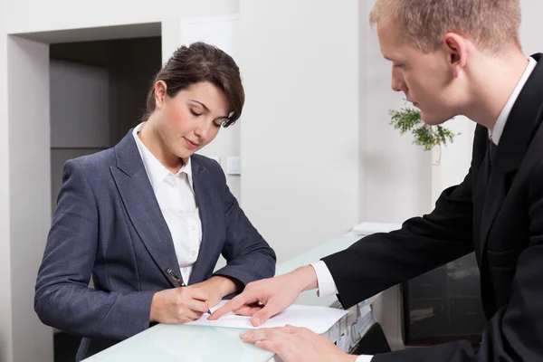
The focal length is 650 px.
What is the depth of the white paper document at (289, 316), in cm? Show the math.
Opposite edges: (187, 324), (347, 311)
True span ≈ 34.8 cm
Apparent span = √((347 - 187)² + (324 - 311)²) = 161 px
Distance = focal length × true span / apparent span = 650 × 34.8 / 161 = 140.5 cm
